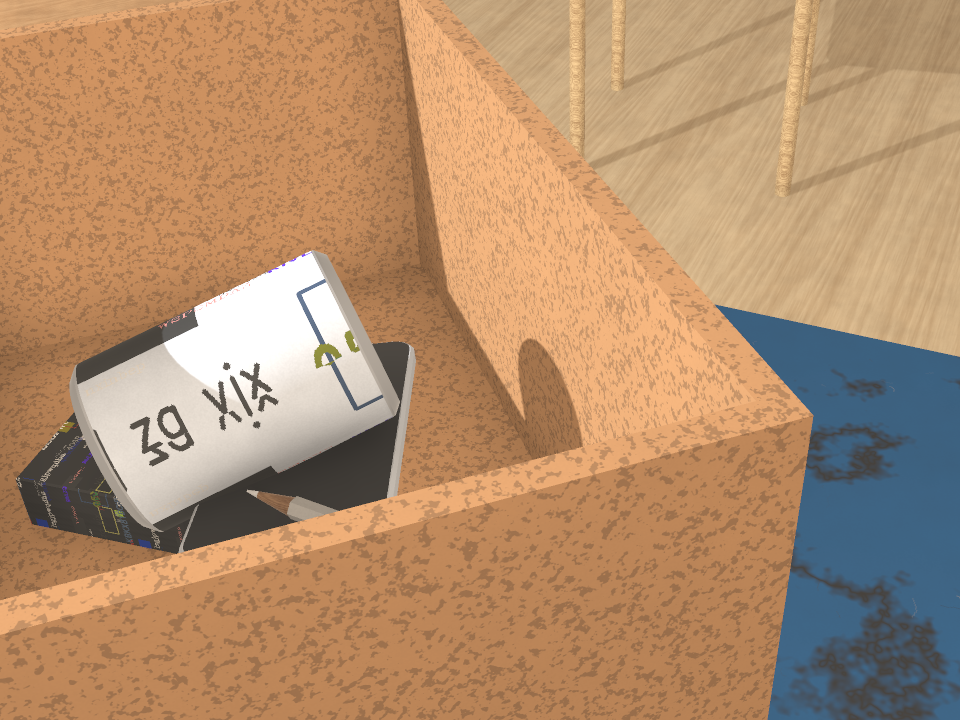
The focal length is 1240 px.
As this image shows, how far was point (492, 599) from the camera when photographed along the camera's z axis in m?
0.327

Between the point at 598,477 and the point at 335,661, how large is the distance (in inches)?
3.27

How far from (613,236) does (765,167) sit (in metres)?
2.008

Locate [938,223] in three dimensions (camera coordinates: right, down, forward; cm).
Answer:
(79.0, -23.5, 214.1)

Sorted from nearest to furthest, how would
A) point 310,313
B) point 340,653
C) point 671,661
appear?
point 340,653
point 671,661
point 310,313

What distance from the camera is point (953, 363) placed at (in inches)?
24.49

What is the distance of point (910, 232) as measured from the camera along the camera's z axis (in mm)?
2122

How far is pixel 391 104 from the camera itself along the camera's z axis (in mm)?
646

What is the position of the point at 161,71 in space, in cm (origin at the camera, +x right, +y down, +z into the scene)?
(-15.3, -13.9, 59.7)

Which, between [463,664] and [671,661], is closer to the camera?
[463,664]

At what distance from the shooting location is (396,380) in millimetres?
544

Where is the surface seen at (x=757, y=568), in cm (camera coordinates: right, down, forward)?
(8.0, 6.0, 35.7)

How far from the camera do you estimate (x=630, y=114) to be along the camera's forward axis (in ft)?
8.297

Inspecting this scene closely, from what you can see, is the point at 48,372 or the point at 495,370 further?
the point at 48,372

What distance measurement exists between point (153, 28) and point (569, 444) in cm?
28.0

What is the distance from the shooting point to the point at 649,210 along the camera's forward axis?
2219 millimetres

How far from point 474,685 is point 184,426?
0.168 metres

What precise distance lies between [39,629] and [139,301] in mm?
400

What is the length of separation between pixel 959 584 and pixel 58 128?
1.493 feet

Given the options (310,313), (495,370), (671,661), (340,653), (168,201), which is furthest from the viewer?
(168,201)

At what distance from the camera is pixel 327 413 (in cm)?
46.8

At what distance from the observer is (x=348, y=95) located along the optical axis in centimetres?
63.5
